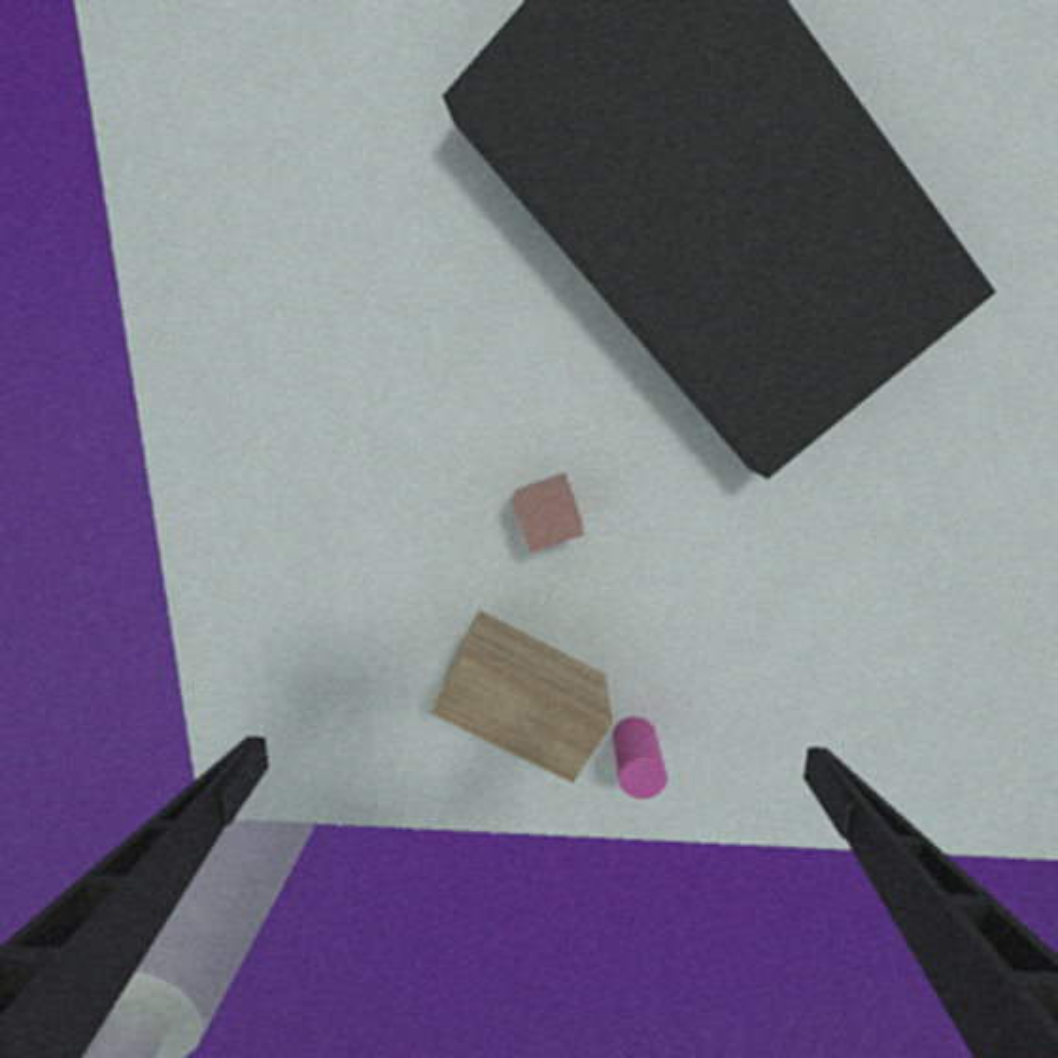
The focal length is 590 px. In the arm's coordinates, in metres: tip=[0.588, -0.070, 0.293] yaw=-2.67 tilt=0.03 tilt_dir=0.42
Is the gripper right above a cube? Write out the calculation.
Cube: pixel (548, 512)
Going straight down, the gripper lands at: (548, 521)
Error right in the image: about 0.000 m
Error up in the image: about 0.004 m
Image right, in the arm's axes = (cos(yaw), sin(yaw)) = (cos(-2.67), sin(-2.67)) = (-0.891, -0.454)
Image up, in the arm's axes = (-sin(yaw), cos(yaw)) = (0.454, -0.891)
Move = error right * image right + error up * image up = 0.000 * (-0.891, -0.454) + 0.004 * (0.454, -0.891) = (0.002, -0.004) m
Goal = tip + move = (0.588, -0.070) + (0.002, -0.004) = (0.590, -0.074) m
Distance to move = sqrt(0.002^2 + (-0.004)^2) = 0.004 m
Lined up (within 0.02 m)? 0.004 < 0.02, so yes
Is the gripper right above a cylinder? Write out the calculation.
Cylinder: pixel (639, 758)
Going straight down, the gripper lands at: (548, 521)
Error right in the image: about 0.053 m
Error up in the image: about -0.131 m
Image right, in the arm's axes = (cos(yaw), sin(yaw)) = (cos(-2.67), sin(-2.67)) = (-0.891, -0.454)
Image up, in the arm's axes = (-sin(yaw), cos(yaw)) = (0.454, -0.891)
Move = error right * image right + error up * image up = 0.053 * (-0.891, -0.454) + (-0.131) * (0.454, -0.891) = (-0.107, 0.093) m
Goal = tip + move = (0.588, -0.070) + (-0.107, 0.093) = (0.481, 0.023) m
Distance to move = sqrt((-0.107)^2 + 0.093^2) = 0.142 m
Lined up (within 0.02 m)? 0.142 >= 0.02, so no
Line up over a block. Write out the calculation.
Block: pixel (526, 698)
Going straight down, the gripper lands at: (548, 521)
Error right in the image: about -0.010 m
Error up in the image: about -0.090 m
Image right, in the arm's axes = (cos(yaw), sin(yaw)) = (cos(-2.67), sin(-2.67)) = (-0.891, -0.454)
Image up, in the arm's axes = (-sin(yaw), cos(yaw)) = (0.454, -0.891)
Move = error right * image right + error up * image up = -0.010 * (-0.891, -0.454) + (-0.090) * (0.454, -0.891) = (-0.032, 0.085) m
Goal = tip + move = (0.588, -0.070) + (-0.032, 0.085) = (0.556, 0.015) m
Distance to move = sqrt((-0.032)^2 + 0.085^2) = 0.091 m
Already lined up (within 0.02 m)? 0.091 >= 0.02, so no
